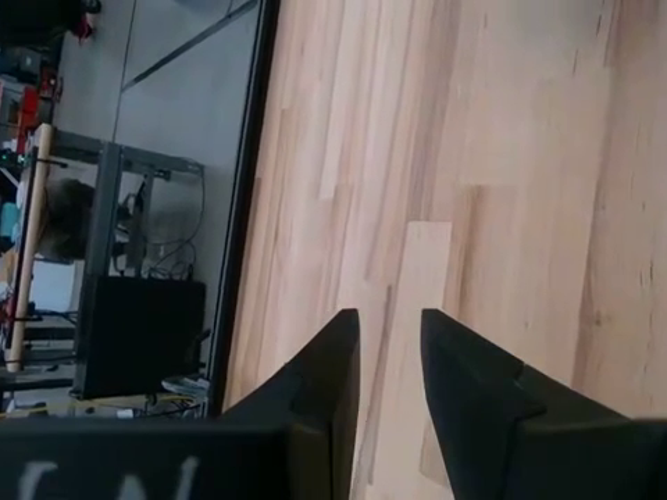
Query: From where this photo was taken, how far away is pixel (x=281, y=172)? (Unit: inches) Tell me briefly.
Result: In camera coordinates, pixel (x=281, y=172) has a depth of 19.8 inches.
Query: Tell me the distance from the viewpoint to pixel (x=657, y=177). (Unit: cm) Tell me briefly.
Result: Pixel (x=657, y=177) lies at roughly 22.8 centimetres from the camera.
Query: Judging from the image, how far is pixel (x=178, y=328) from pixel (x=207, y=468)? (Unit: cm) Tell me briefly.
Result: As the crow flies, pixel (x=178, y=328) to pixel (x=207, y=468) is 237.6 centimetres.
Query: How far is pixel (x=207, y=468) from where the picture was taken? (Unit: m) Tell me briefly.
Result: The camera is separated from pixel (x=207, y=468) by 0.036 metres.
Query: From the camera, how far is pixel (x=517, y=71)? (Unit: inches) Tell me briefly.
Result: The distance from the camera to pixel (x=517, y=71) is 11.8 inches.
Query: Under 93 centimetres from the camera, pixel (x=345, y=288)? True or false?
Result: True
